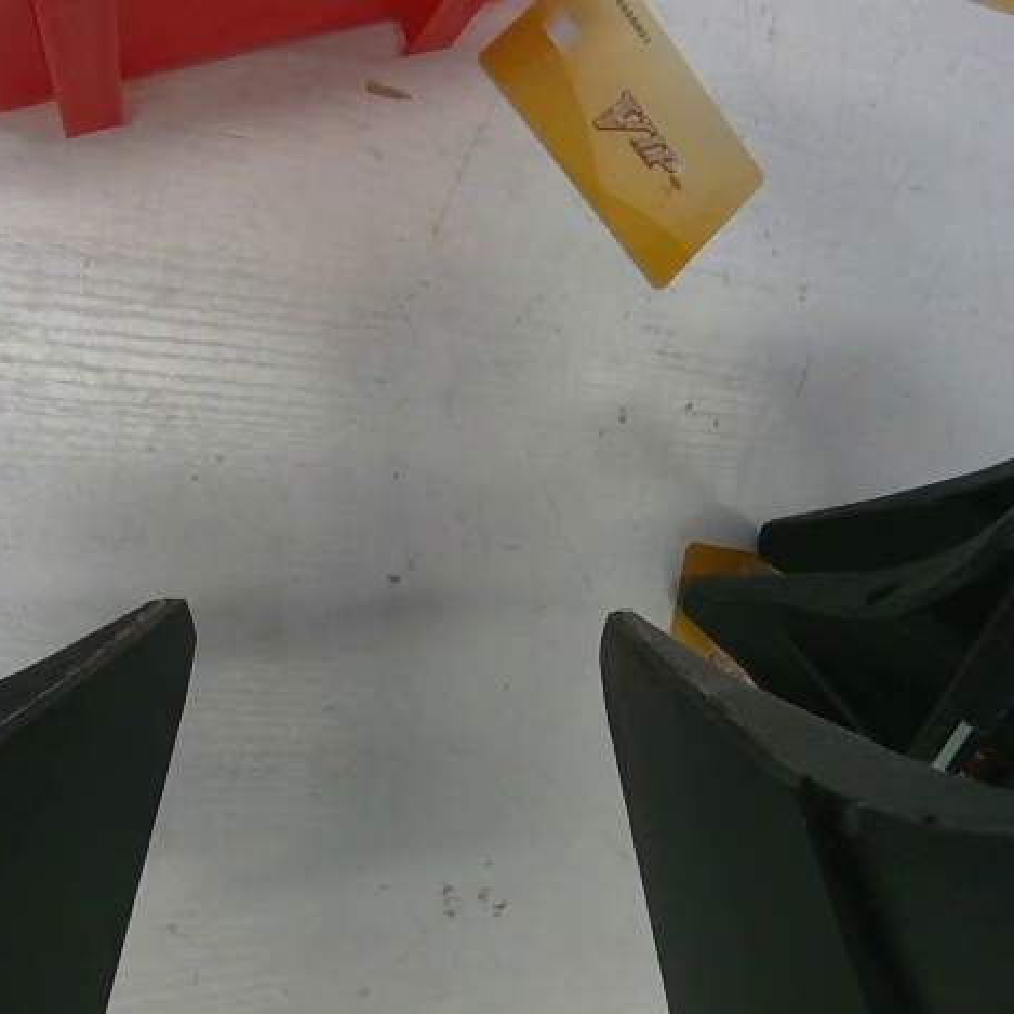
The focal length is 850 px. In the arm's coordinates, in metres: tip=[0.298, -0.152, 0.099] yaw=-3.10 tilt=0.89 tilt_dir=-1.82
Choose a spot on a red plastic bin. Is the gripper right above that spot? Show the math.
Red plastic bin: pixel (9, 52)
Spot straight below the gripper: (301, 577)
Gap right in the picture ≈ -0.066 m
Gap up in the picture ≈ 0.111 m
Picture right, in the arm's axes = (cos(yaw), sin(yaw)) = (cos(-3.10), sin(-3.10)) = (-0.999, -0.042)
Picture up, in the arm's axes = (-sin(yaw), cos(yaw)) = (0.042, -0.999)
Move = gap right * picture right + gap up * picture up = -0.066 * (-0.999, -0.042) + 0.111 * (0.042, -0.999) = (0.071, -0.108) m
Target = tip + move = (0.298, -0.152) + (0.071, -0.108) = (0.369, -0.260) m
Length of the move = sqrt(0.071^2 + (-0.108)^2) = 0.129 m
Lined up (within 0.02 m)? 0.129 >= 0.02, so no
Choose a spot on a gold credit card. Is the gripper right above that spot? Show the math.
Gold credit card: pixel (606, 91)
Spot straight below the gripper: (301, 577)
Gap right in the picture ≈ 0.088 m
Gap up in the picture ≈ 0.140 m
Picture right, in the arm's axes = (cos(yaw), sin(yaw)) = (cos(-3.10), sin(-3.10)) = (-0.999, -0.042)
Picture up, in the arm's axes = (-sin(yaw), cos(yaw)) = (0.042, -0.999)
Move = gap right * picture right + gap up * picture up = 0.088 * (-0.999, -0.042) + 0.140 * (0.042, -0.999) = (-0.082, -0.144) m
Target = tip + move = (0.298, -0.152) + (-0.082, -0.144) = (0.216, -0.296) m
Length of the move = sqrt((-0.082)^2 + (-0.144)^2) = 0.166 m
Lined up (within 0.02 m)? 0.166 >= 0.02, so no
